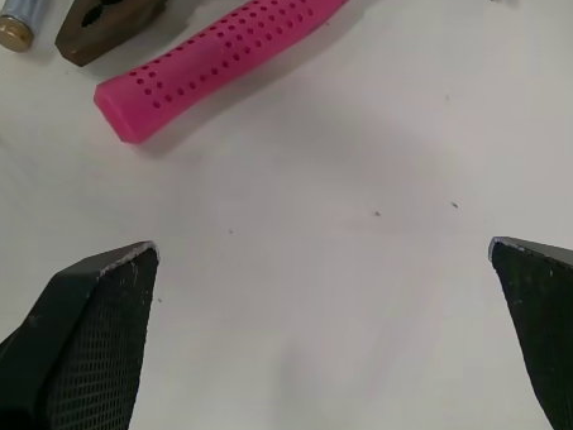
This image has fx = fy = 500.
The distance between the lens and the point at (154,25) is 18.5 cm.
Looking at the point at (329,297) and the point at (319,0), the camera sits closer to the point at (329,297).
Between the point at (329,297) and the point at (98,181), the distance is 8.5 cm.
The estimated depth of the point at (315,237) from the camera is 16.5 cm.
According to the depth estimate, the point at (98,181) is 16.4 cm from the camera.
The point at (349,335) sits 15.4 cm from the camera.
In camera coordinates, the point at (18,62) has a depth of 17.4 cm.
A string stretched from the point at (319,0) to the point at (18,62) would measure 11.1 cm.
